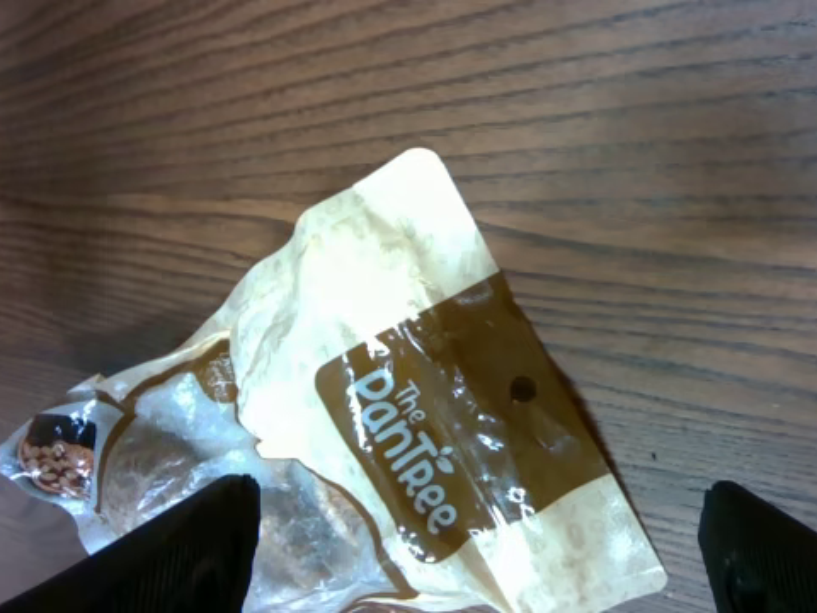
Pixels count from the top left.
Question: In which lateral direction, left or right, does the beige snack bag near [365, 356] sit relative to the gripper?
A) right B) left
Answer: B) left

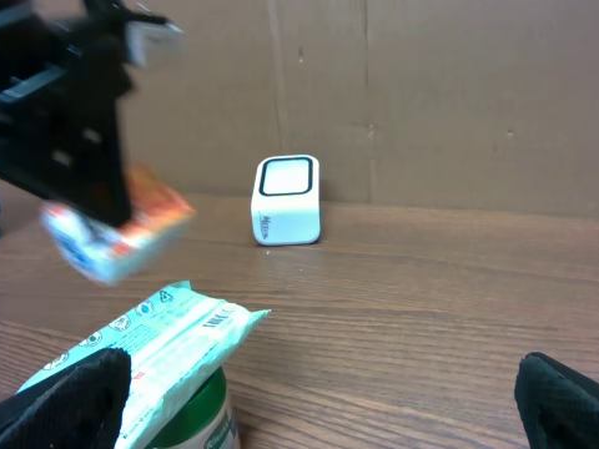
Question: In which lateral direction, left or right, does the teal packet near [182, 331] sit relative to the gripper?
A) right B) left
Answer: B) left

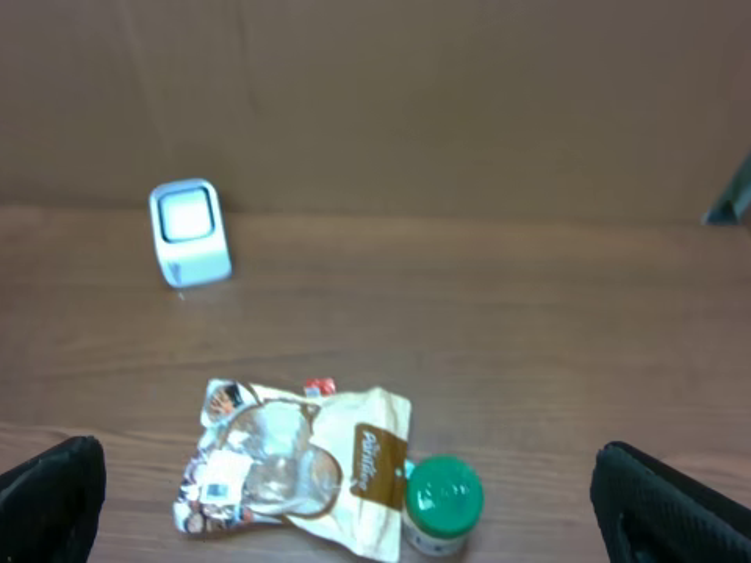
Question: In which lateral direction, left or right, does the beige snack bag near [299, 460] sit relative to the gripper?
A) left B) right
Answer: A) left

